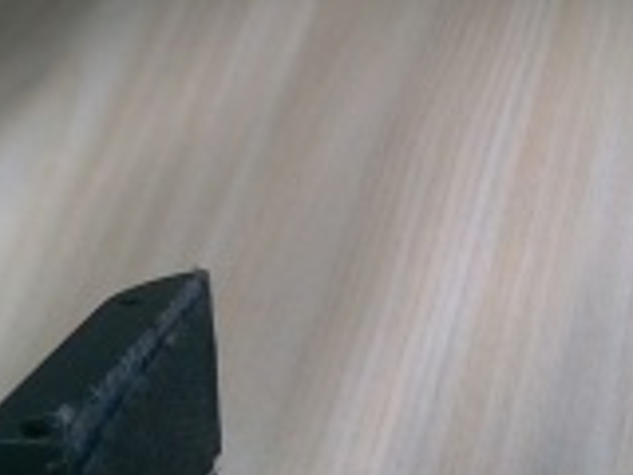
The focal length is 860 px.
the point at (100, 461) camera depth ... 2.9 inches
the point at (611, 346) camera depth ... 6.1 inches
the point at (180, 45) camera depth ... 8.2 inches
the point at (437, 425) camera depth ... 5.9 inches
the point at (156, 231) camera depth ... 7.0 inches
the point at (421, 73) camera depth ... 7.8 inches
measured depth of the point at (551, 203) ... 6.9 inches
